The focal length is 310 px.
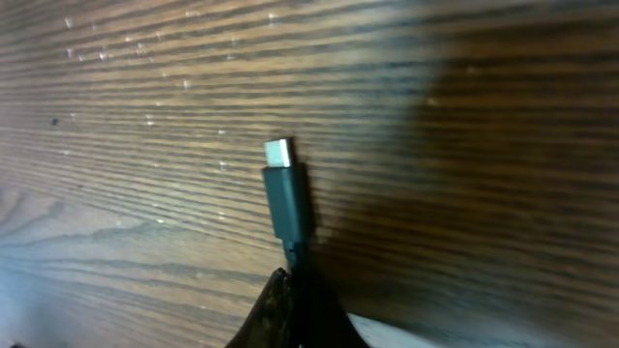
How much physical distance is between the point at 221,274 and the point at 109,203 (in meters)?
0.07

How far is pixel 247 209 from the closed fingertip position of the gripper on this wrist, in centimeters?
3.1

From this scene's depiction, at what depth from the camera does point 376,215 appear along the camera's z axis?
8.0cm

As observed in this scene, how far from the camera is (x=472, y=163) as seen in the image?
6.5cm

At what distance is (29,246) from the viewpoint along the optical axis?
219 mm

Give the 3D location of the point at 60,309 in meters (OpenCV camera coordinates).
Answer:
(-0.184, 0.102, 0.232)

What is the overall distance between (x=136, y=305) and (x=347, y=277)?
5.24 inches

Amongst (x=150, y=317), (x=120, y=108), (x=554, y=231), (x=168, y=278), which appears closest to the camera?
(x=554, y=231)

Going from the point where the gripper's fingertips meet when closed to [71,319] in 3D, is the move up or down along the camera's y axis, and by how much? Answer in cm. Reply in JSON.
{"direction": "down", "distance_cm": 7.3}

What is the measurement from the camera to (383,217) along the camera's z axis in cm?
7.9

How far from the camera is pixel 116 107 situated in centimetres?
11.7

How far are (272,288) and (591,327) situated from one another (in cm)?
6.9

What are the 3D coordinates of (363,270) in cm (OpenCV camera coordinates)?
(1.6, 2.7, 8.8)

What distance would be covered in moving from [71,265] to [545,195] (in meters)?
0.24

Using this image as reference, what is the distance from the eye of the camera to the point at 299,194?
3.38 inches

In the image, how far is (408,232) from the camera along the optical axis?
7.7cm

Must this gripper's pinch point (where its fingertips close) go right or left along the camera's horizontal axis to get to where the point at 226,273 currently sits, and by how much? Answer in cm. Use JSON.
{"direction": "left", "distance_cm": 3.0}

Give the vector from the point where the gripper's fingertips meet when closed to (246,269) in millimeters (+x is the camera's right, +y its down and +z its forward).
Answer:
(-22, 0, 17)

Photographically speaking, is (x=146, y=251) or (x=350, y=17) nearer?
(x=350, y=17)

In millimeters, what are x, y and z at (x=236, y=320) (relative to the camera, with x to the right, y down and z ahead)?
(-28, 60, 126)

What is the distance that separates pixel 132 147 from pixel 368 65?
0.10 metres

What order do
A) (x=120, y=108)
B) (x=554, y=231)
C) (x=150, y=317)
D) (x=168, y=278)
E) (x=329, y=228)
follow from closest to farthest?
(x=554, y=231)
(x=329, y=228)
(x=120, y=108)
(x=168, y=278)
(x=150, y=317)

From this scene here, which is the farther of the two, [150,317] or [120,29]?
[150,317]

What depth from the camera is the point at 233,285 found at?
119 millimetres

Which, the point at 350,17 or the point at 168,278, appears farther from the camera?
the point at 168,278

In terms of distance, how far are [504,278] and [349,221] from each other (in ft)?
0.12

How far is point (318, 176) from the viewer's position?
85mm
